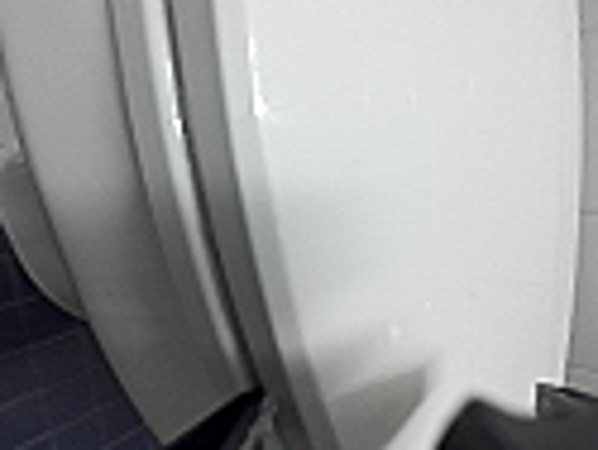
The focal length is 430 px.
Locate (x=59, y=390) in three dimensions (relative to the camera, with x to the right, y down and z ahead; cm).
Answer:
(-27.8, 19.3, 51.5)

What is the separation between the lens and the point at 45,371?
50.5 centimetres

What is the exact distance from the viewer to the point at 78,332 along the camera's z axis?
0.530 metres

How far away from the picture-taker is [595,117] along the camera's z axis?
0.393m

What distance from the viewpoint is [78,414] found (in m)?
0.530

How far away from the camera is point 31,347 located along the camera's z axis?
49.5cm

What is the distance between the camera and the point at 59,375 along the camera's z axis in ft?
1.688

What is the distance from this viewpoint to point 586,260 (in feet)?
1.336

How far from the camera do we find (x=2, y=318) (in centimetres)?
47.6

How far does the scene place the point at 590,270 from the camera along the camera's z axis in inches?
15.93

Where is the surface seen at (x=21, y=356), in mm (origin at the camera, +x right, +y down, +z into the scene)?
(-304, 145, 488)
